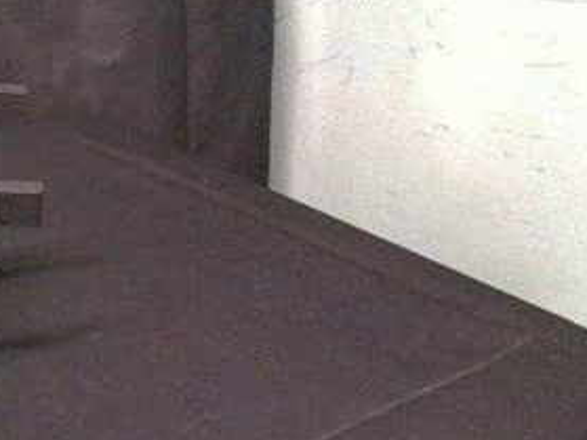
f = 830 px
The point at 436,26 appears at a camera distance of 87.2 cm.
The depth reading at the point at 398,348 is 43.0 cm.
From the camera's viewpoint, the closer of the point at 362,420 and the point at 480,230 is the point at 362,420.
